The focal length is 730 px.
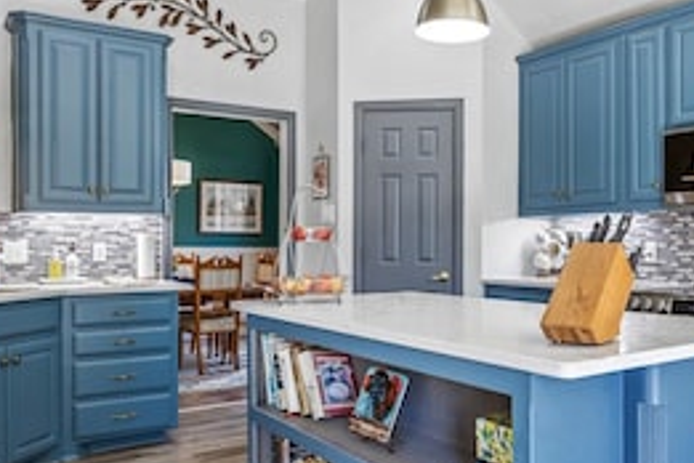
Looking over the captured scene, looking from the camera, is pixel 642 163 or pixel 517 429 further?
pixel 642 163

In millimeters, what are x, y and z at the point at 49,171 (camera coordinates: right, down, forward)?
(-1692, -337, 4530)

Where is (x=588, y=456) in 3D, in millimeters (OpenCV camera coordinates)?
(572, 527, 1639)

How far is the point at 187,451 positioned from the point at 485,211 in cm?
246

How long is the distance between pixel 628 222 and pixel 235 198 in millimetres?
6655

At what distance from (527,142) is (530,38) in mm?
735

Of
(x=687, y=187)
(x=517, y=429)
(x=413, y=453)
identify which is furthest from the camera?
(x=687, y=187)

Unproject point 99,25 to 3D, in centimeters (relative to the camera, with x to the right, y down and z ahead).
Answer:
(-144, -123, 467)

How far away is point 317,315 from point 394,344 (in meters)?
0.49

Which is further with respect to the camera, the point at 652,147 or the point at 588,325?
the point at 652,147

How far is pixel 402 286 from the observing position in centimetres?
531

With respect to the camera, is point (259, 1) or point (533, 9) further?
point (259, 1)

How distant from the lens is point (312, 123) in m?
5.66

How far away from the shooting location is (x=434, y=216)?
17.2 ft

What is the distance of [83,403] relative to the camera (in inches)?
163

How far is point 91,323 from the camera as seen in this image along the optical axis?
13.7 ft

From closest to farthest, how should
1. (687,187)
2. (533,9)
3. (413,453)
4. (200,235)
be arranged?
1. (413,453)
2. (687,187)
3. (533,9)
4. (200,235)

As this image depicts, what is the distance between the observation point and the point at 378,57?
17.4 ft

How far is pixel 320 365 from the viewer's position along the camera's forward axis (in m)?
2.71

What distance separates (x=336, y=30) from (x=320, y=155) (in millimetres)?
895

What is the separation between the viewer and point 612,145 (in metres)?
4.25

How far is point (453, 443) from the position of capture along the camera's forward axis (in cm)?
232

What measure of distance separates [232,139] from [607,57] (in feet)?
21.2
